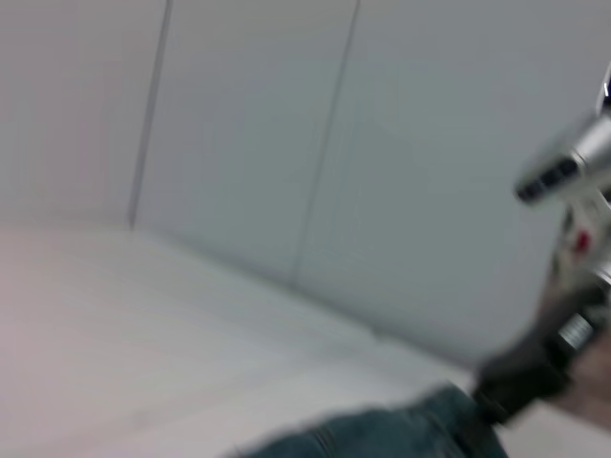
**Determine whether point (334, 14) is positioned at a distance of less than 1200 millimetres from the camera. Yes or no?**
Yes.

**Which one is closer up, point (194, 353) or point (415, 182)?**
Point (194, 353).

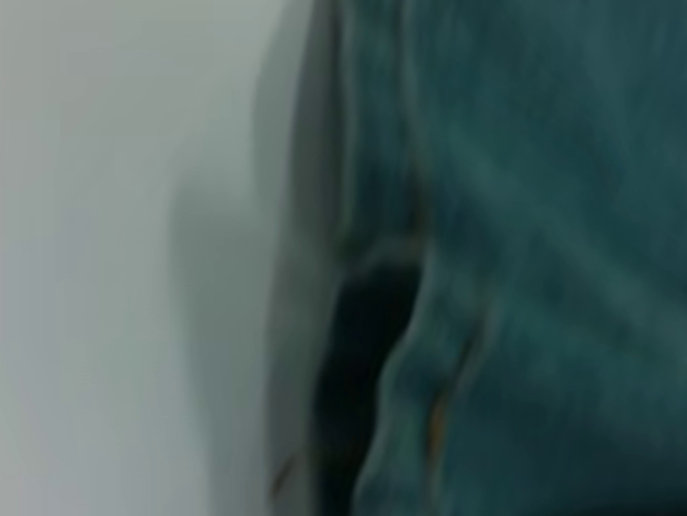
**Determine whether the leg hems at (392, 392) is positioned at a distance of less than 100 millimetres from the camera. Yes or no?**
No.

